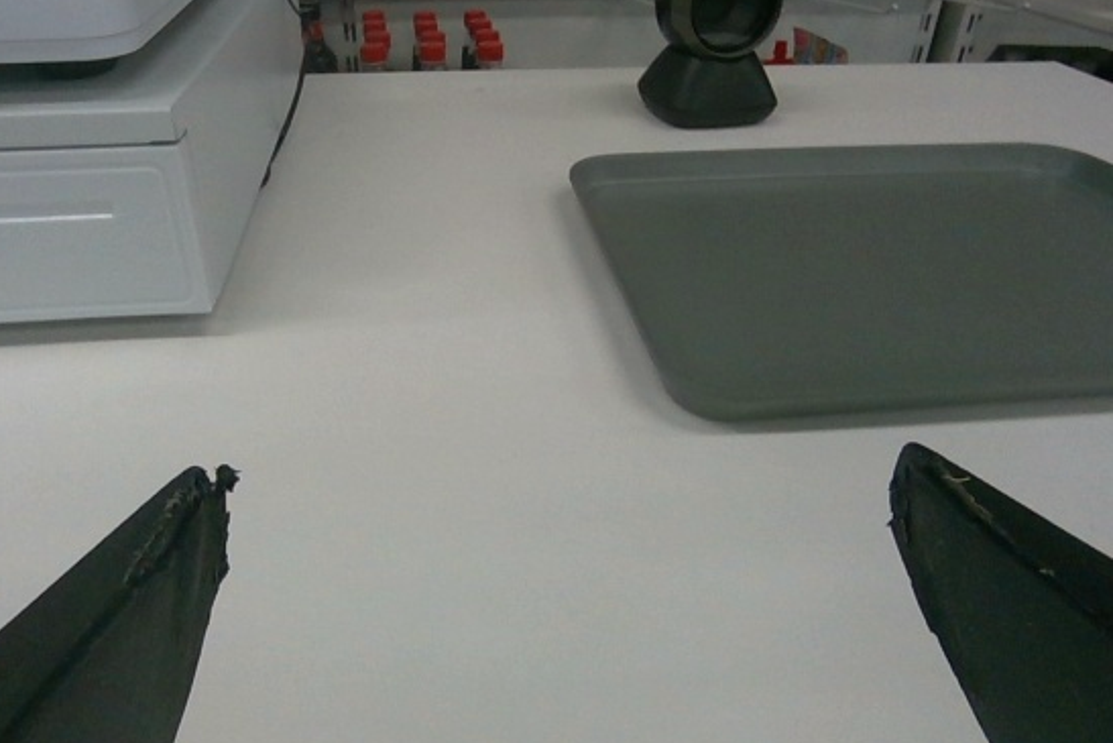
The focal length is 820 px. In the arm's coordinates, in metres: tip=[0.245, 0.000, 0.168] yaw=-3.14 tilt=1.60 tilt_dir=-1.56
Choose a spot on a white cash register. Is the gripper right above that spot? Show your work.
White cash register: pixel (15, 102)
Going straight down, the gripper lands: below the image
Gap right in the image ≈ -0.194 m
Gap up in the image ≈ 0.252 m
Image right, in the arm's axes = (cos(yaw), sin(yaw)) = (cos(-3.14), sin(-3.14)) = (-1.000, -0.002)
Image up, in the arm's axes = (-sin(yaw), cos(yaw)) = (0.002, -1.000)
Move = gap right × image right + gap up × image up = -0.194 × (-1.000, -0.002) + 0.252 × (0.002, -1.000) = (0.195, -0.252) m
Target = tip + move = (0.245, 0.000) + (0.195, -0.252) = (0.440, -0.252) m
Length of the move = √(0.195² + (-0.252)²) = 0.319 m
Lined up (within 0.02 m)? 0.319 ≥ 0.02, so no
